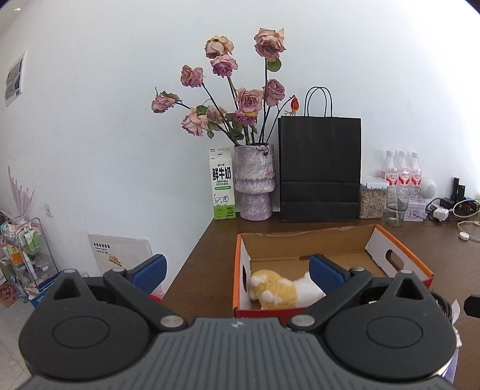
I'm about to grab the milk carton near (223,183). How wide is it, in millimetres?
71

Which is at less depth: the open cardboard box near (399,255) or the black paper bag near (319,167)?
open cardboard box

How far back from the lens is the yellow-and-white plush toy near (278,289), in millimetres?
313

